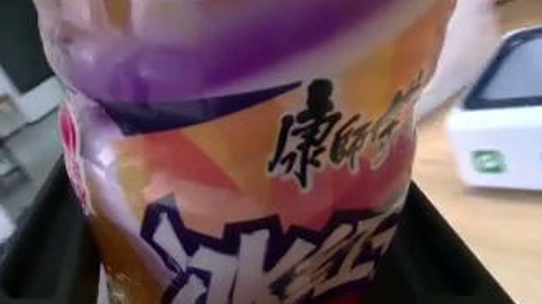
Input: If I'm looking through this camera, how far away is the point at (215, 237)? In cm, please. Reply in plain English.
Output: That's 7.5 centimetres.
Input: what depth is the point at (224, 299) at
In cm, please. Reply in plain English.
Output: Around 8.1 centimetres.
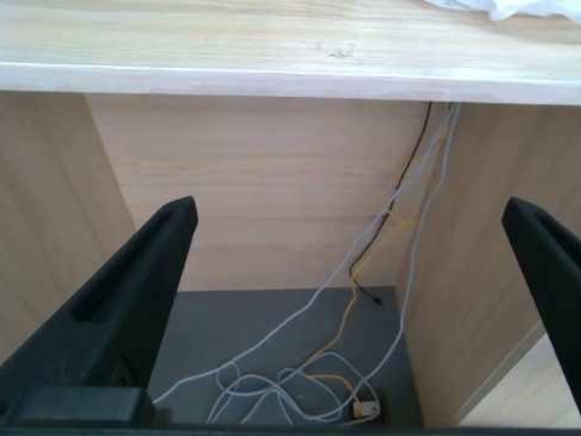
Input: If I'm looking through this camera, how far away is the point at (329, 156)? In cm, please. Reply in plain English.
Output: That's 86.7 centimetres.
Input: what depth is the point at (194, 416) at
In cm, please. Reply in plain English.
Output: Around 97.8 centimetres.
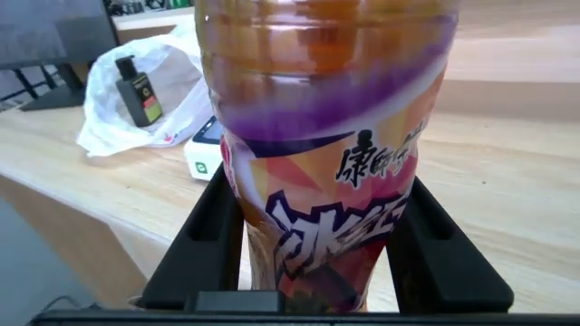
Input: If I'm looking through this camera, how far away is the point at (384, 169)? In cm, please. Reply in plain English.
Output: That's 7.3 centimetres.
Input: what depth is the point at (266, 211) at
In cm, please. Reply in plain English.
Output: Around 8.1 centimetres.
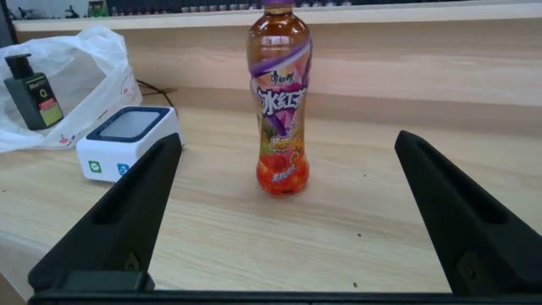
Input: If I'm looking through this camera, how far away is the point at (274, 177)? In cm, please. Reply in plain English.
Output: That's 28.8 centimetres.
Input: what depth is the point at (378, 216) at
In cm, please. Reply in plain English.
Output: Around 25.5 centimetres.
